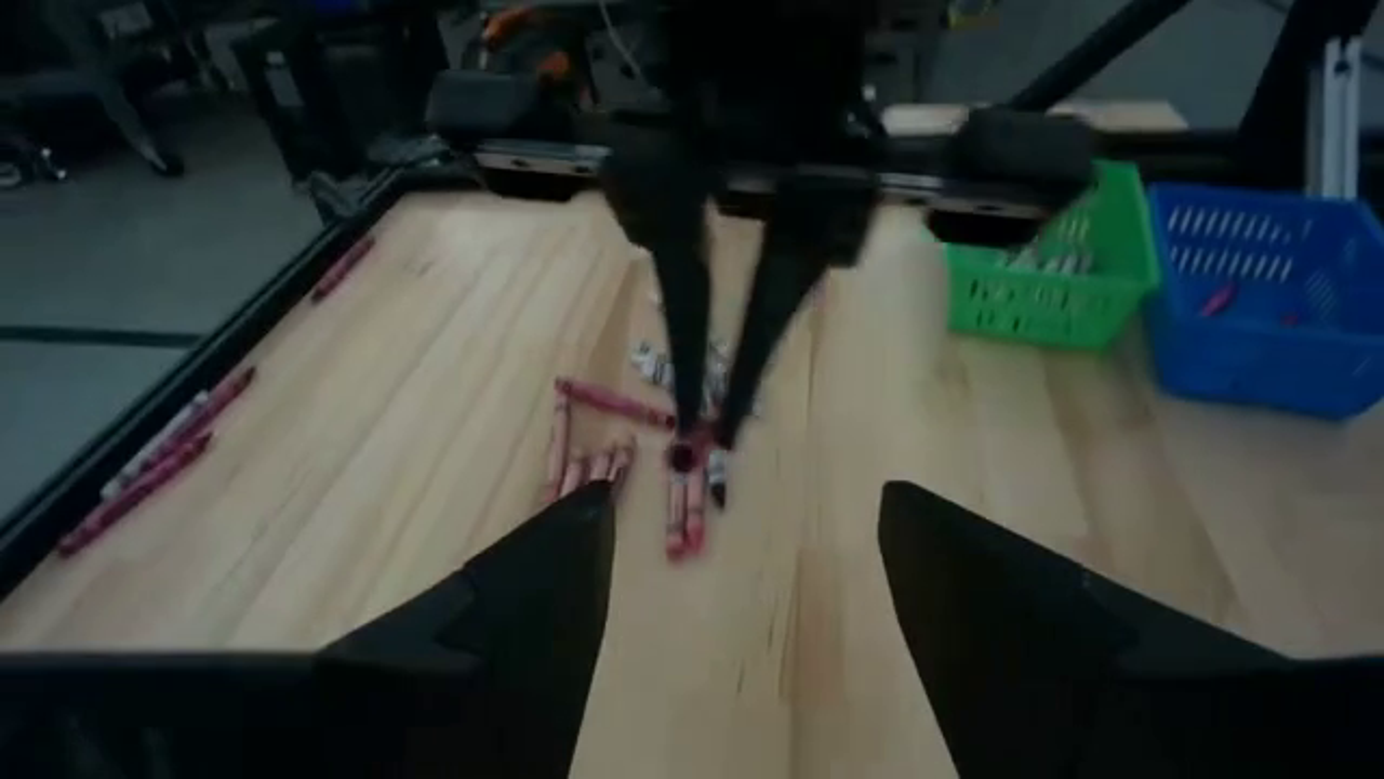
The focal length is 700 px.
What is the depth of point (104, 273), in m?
2.361
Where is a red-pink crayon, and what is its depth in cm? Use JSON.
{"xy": [145, 485], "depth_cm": 38.7}
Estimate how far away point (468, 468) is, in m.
0.385
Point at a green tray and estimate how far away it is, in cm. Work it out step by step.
Position in the image: (1021, 301)
Endpoints: (948, 264), (1153, 250)
Apparent size = √((1153 - 948)² + (264 - 250)²) = 205 px
Physical size ≈ 11.5 cm
Distance from the camera = focal length × physical size / apparent size = 700 × 11.5 / 205 = 39.3 cm
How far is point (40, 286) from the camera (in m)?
2.318
